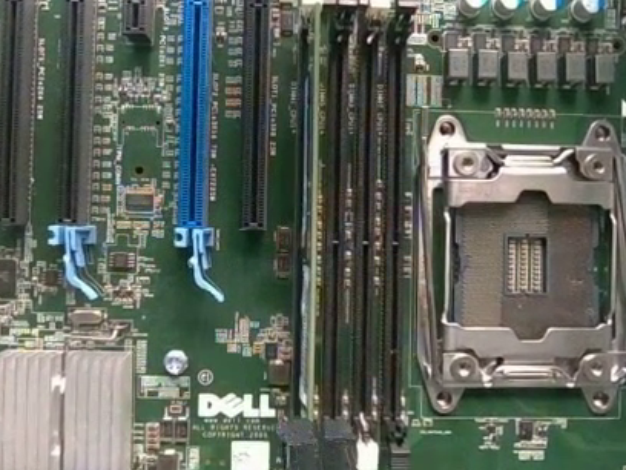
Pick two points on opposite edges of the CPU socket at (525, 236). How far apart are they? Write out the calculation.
Actual size ≈ 8.4 cm
Endpoints: (525, 146), (525, 387)
Apparent size = 387 - 146 = 241 px
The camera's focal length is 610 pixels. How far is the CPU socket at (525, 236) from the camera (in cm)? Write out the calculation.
Distance = focal length · actual size / apparent size = 610 · 8.4 / 241 = 21.3 cm
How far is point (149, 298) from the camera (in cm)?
21.0
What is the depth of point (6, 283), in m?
0.208
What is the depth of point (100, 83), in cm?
21.3
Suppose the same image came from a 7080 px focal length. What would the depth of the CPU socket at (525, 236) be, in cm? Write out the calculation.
Distance = focal length · actual size / apparent size = 7080 · 8.4 / 241 = 246.8 cm
